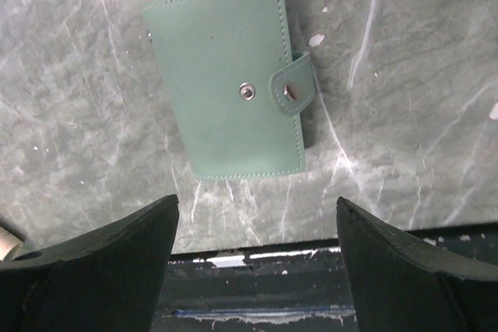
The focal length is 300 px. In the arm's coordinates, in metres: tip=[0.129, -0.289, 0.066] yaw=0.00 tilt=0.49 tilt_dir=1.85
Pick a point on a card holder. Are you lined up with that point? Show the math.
Card holder: pixel (240, 86)
Where the gripper would land: (268, 172)
Gap right in the picture ~ -0.015 m
Gap up in the picture ~ 0.052 m
Picture right, in the arm's axes = (cos(yaw), sin(yaw)) = (cos(0.00), sin(0.00)) = (1.000, 0.000)
Picture up, in the arm's axes = (-sin(yaw), cos(yaw)) = (0.000, 1.000)
Move = gap right * picture right + gap up * picture up = -0.015 * (1.000, 0.000) + 0.052 * (0.000, 1.000) = (-0.015, 0.052) m
Goal = tip + move = (0.129, -0.289) + (-0.015, 0.052) = (0.114, -0.237) m
Length of the move = sqrt((-0.015)**2 + 0.052**2) = 0.054 m
Lined up (within 0.02 m)? 0.054 >= 0.02, so no
